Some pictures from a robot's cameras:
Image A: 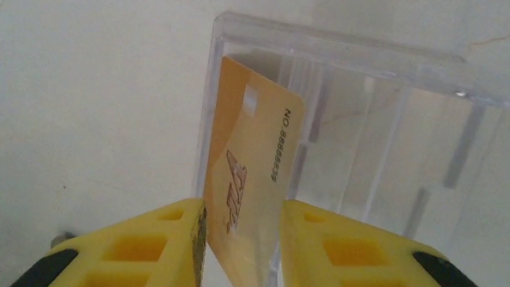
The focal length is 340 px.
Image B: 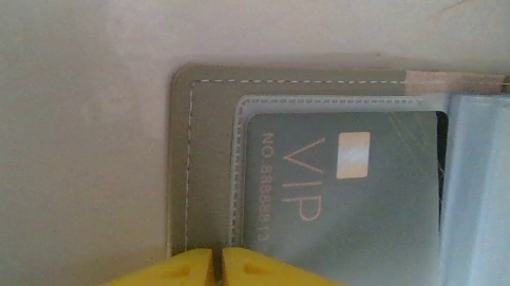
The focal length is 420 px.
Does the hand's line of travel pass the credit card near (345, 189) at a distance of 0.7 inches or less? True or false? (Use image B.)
False

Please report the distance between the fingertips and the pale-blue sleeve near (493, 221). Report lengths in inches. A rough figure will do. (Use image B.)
3 inches

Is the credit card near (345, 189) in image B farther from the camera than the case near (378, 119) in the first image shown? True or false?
False

